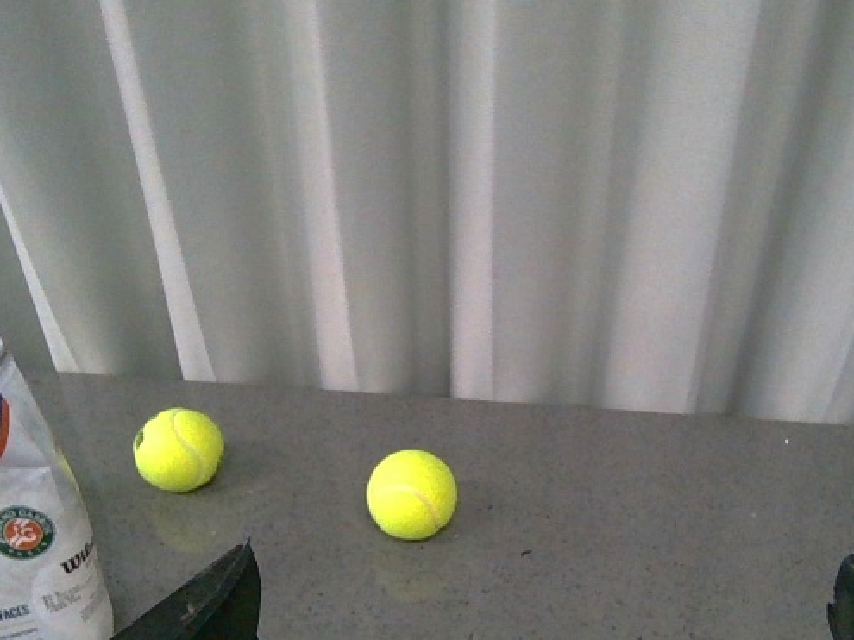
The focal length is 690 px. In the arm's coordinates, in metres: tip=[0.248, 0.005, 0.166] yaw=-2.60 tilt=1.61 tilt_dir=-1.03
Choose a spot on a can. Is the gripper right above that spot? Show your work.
Can: at (19, 606)
Where the gripper would land: below the picture
Gap right in the picture ≈ -0.238 m
Gap up in the picture ≈ 0.172 m
Picture right, in the arm's axes = (cos(yaw), sin(yaw)) = (cos(-2.60), sin(-2.60)) = (-0.857, -0.516)
Picture up, in the arm's axes = (-sin(yaw), cos(yaw)) = (0.516, -0.857)
Move = gap right × picture right + gap up × picture up = -0.238 × (-0.857, -0.516) + 0.172 × (0.516, -0.857) = (0.293, -0.025) m
New position = tip + move = (0.248, 0.005) + (0.293, -0.025) = (0.541, -0.020) m
Length of the move = √(0.293² + (-0.025)²) = 0.294 m
Lined up (within 0.02 m)? 0.294 ≥ 0.02, so no
